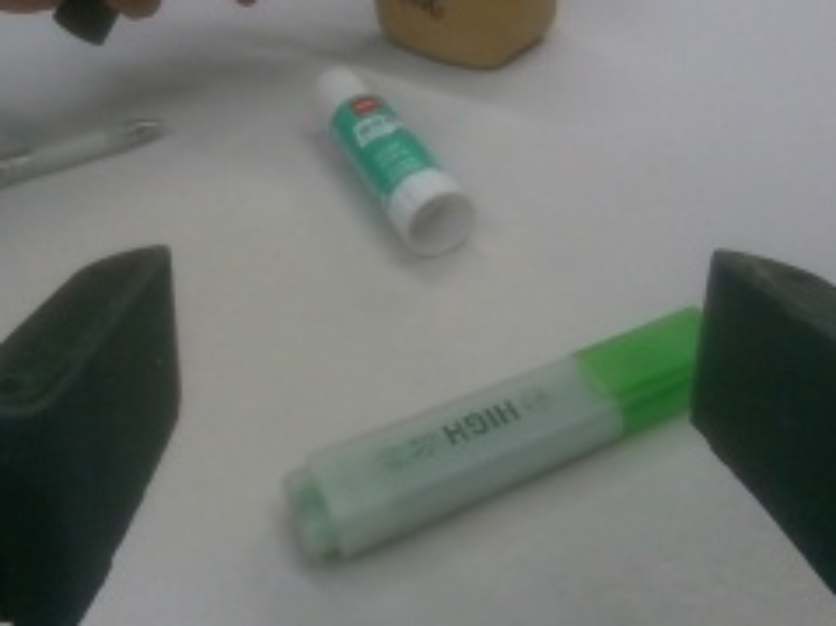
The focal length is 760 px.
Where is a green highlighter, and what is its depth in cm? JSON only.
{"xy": [501, 428], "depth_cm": 18.1}
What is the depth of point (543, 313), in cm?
23.0
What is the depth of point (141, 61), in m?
0.39
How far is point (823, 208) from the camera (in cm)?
25.6
